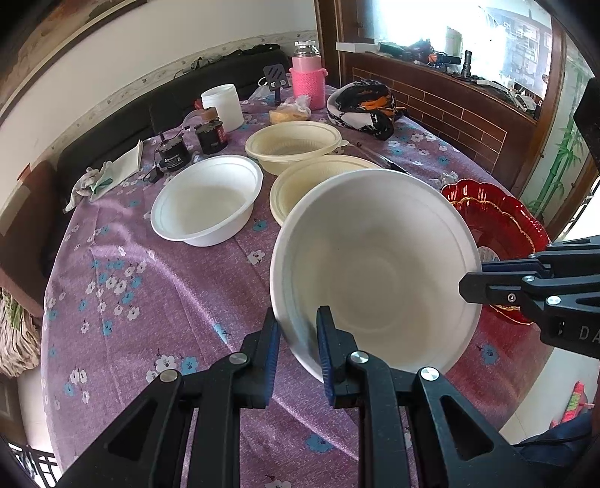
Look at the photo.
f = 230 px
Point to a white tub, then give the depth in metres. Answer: (222, 105), 0.418 m
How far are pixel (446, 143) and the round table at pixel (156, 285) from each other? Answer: about 0.539 m
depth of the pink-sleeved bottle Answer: about 0.425 m
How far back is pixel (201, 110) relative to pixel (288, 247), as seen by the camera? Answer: about 0.262 m
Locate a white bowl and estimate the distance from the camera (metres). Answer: (375, 269), 0.157 m
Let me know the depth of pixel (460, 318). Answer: about 0.115 m
